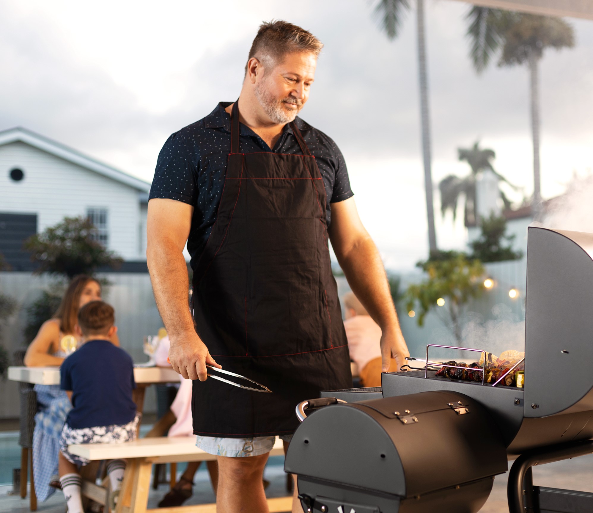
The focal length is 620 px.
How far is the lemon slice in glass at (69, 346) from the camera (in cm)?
376.2
